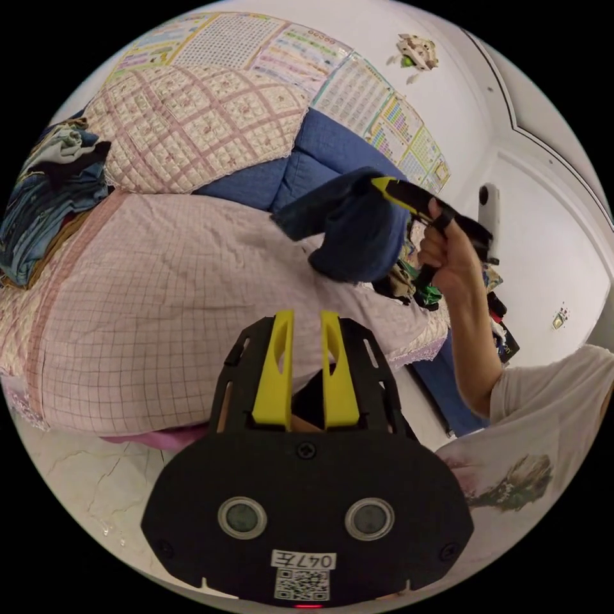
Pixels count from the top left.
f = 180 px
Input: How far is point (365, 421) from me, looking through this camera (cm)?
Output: 6.1 cm
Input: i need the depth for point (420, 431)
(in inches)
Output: 42.3 in
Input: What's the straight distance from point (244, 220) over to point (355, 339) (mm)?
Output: 635 mm
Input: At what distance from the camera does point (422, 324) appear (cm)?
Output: 72.2 cm
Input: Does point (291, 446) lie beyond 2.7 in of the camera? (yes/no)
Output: no
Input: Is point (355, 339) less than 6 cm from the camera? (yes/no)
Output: no
